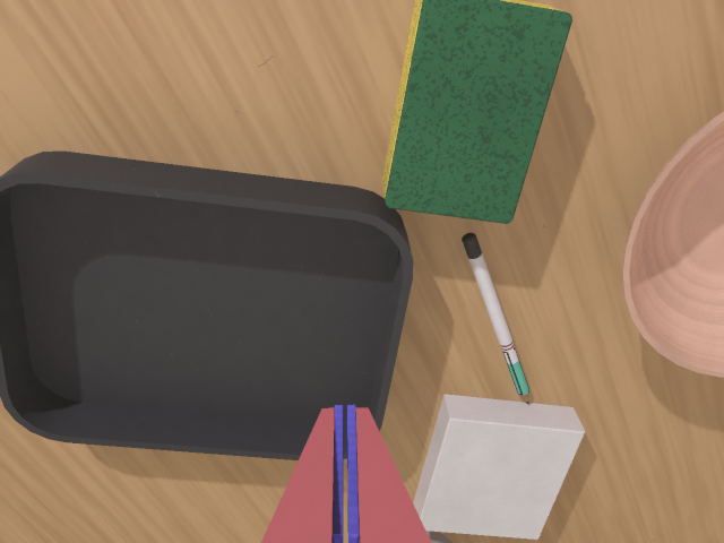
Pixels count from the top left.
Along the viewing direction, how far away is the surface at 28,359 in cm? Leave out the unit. 36.0
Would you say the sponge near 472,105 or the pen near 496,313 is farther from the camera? pen
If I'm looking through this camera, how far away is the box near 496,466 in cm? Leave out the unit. 38.9
